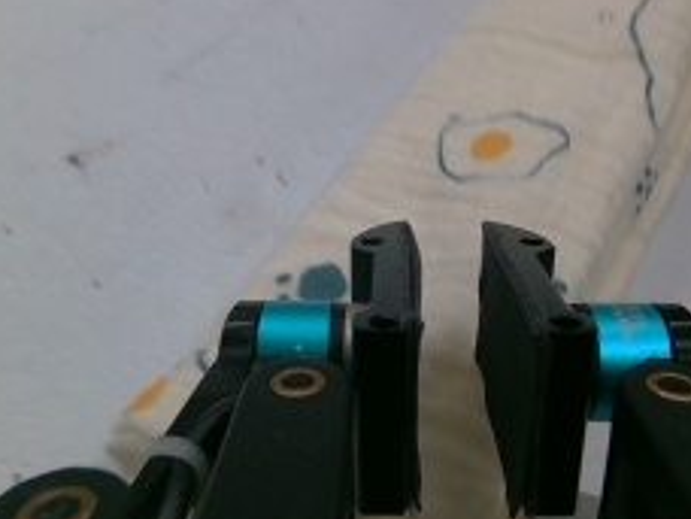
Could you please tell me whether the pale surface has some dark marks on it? Yes, it does.
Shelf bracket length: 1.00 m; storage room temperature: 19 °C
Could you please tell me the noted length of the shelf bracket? The shelf bracket's length is noted as 1.00 m.
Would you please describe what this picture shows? A black gripper with bright blue metallic parts is positioned over a folded cream fabric with a hand-drawn style pattern, lying on a pale, slightly marked surface.
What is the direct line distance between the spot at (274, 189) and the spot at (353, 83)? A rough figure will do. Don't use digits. Forty-eight millimetres.
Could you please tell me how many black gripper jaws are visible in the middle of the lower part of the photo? There are two black gripper jaws.
